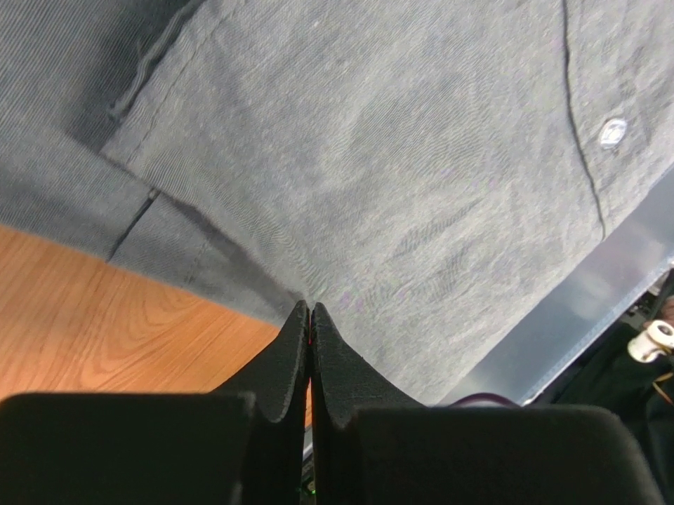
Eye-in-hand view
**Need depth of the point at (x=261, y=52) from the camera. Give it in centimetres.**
12.0

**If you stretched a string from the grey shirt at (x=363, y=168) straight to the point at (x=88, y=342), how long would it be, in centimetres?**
11.2

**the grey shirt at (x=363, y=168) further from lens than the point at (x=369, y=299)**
nope

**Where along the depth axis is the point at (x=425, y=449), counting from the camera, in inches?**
1.2

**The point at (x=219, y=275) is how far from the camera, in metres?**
0.161

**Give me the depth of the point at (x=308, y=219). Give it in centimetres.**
16.5

